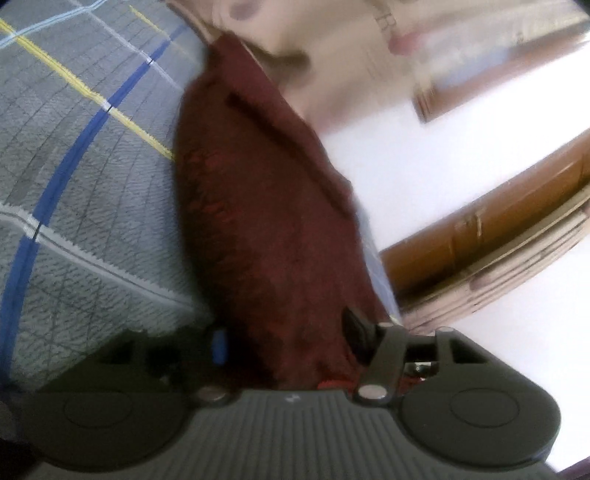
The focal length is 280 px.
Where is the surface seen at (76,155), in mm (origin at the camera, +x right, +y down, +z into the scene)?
(-118, -48, 107)

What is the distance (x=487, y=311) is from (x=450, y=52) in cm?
156.0

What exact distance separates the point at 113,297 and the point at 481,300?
1.79 meters

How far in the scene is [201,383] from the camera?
6.1 cm

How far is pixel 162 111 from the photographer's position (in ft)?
0.63

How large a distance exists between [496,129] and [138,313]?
1.04m

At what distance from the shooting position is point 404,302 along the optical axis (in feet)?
4.76

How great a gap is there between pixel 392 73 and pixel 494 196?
75.4 cm

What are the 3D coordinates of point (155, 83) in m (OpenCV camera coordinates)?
(-0.129, -0.148, 0.195)

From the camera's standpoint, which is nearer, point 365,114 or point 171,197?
point 171,197

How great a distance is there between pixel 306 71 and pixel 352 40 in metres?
0.12

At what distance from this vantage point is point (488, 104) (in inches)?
24.31

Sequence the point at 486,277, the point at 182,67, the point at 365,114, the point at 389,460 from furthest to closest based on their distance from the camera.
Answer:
1. the point at 486,277
2. the point at 365,114
3. the point at 182,67
4. the point at 389,460

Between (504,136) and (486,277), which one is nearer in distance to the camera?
(504,136)

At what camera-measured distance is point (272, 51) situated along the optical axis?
1.485 ft

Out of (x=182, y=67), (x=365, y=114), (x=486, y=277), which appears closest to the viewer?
(x=182, y=67)

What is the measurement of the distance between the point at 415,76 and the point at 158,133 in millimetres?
608

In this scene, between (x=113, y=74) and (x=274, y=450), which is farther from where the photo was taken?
(x=113, y=74)

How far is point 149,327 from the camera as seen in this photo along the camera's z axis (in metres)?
0.12

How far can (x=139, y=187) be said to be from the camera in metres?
0.15

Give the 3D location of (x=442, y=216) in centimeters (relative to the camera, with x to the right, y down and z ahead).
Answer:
(60.0, -11.6, 100.0)

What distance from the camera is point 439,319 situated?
4.665 ft

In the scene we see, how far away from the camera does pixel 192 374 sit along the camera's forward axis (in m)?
0.06
